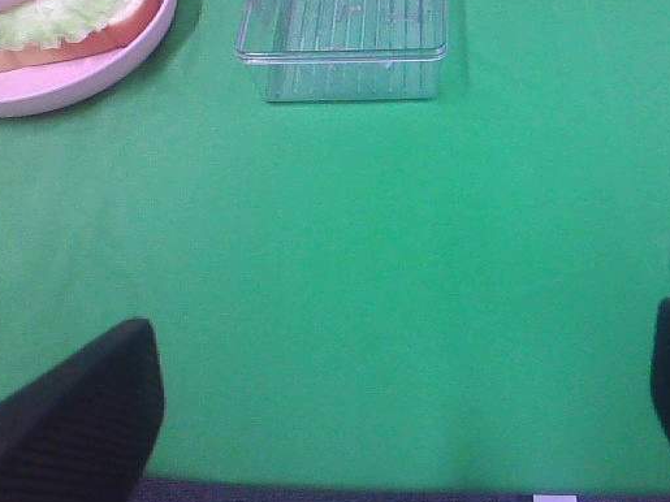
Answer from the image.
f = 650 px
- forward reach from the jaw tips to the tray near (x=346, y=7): 401 millimetres
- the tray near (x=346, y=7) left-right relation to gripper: Left
